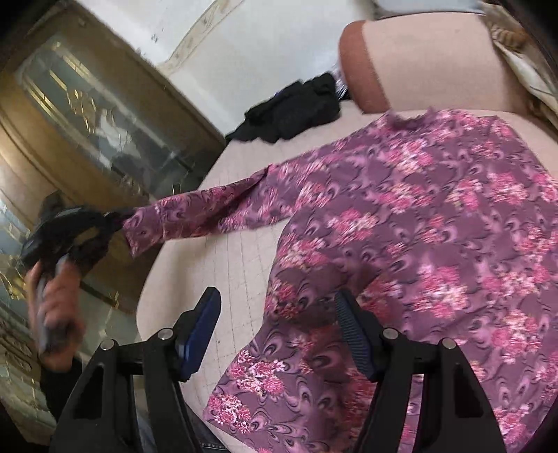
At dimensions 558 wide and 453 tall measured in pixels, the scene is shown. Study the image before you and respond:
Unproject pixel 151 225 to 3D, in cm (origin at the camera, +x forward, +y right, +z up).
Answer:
(26.3, -17.7, 1.1)

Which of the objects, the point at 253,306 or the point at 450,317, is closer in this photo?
the point at 450,317

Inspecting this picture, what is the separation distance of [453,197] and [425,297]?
141 millimetres

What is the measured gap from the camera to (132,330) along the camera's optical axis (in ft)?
2.490

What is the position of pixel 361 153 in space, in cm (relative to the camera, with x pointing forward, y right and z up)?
(30.6, 13.1, 12.7)

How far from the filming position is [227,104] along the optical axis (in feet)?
3.183

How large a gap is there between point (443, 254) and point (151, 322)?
603 mm

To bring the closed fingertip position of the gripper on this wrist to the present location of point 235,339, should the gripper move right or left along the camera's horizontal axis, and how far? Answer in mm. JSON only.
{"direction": "left", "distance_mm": 64}

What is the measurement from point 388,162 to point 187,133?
102.7cm

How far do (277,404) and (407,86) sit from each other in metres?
0.614

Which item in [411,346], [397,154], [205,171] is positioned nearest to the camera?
[411,346]

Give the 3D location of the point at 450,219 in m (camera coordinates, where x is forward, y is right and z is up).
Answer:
(0.183, 0.194, 0.016)

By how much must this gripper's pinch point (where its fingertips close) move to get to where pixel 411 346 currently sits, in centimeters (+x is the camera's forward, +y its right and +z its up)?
(-6.8, 4.9, -0.6)

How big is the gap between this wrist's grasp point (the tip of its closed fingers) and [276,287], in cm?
13.7

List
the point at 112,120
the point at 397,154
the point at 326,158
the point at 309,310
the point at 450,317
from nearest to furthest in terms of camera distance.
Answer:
the point at 450,317 < the point at 309,310 < the point at 397,154 < the point at 326,158 < the point at 112,120

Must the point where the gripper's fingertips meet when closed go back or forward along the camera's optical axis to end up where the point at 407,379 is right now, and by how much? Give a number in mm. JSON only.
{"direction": "back", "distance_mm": 83}

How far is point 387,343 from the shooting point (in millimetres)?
66

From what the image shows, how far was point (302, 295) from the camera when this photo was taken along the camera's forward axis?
238 mm

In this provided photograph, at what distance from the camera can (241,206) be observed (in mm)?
440

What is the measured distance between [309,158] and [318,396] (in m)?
0.373

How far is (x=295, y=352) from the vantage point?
0.213m

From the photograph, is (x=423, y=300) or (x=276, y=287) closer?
(x=423, y=300)

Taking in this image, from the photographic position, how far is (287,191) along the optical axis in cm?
37.5

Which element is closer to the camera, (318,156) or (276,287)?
(276,287)

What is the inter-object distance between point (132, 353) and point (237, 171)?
0.596m

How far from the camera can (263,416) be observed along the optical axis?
18.2 centimetres

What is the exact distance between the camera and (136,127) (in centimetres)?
75.9
